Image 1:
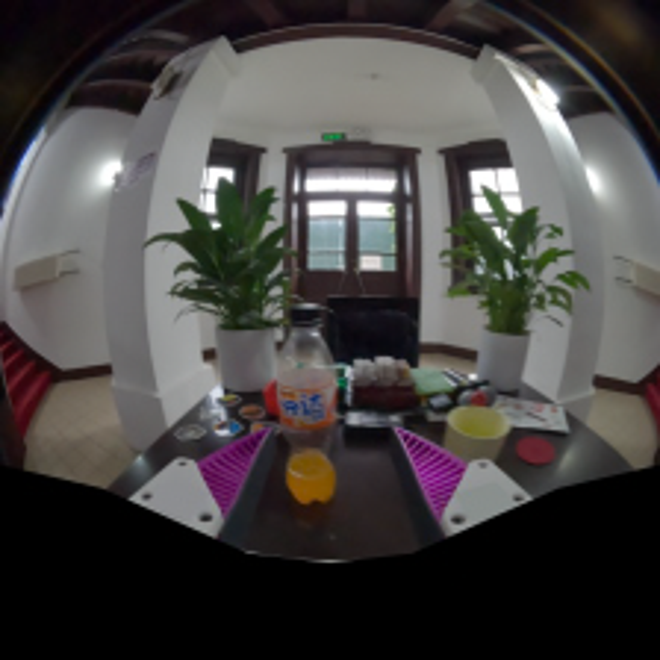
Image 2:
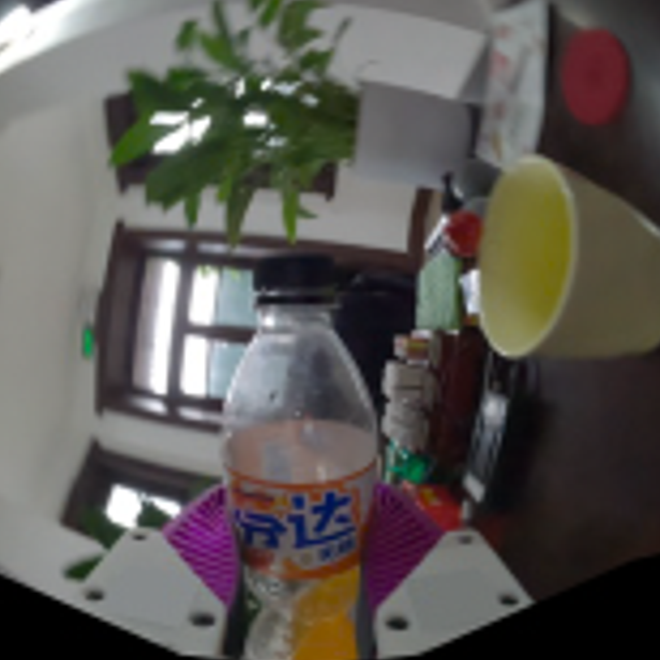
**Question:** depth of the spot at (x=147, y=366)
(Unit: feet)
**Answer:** 13.1 ft

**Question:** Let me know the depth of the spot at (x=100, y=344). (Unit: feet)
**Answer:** 11.5 ft

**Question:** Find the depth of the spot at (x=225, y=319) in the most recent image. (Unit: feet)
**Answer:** 13.2 ft

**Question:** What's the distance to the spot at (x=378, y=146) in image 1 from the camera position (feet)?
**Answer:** 10.9 ft

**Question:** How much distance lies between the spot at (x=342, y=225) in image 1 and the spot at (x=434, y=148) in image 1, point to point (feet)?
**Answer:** 7.2 ft

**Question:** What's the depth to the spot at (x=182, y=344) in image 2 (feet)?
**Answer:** 13.1 ft

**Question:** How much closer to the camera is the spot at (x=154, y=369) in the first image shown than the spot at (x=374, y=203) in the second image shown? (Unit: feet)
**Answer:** 8.0 ft

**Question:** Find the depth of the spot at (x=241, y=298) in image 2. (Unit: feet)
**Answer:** 13.2 ft

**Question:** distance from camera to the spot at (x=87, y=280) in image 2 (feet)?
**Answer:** 12.0 ft

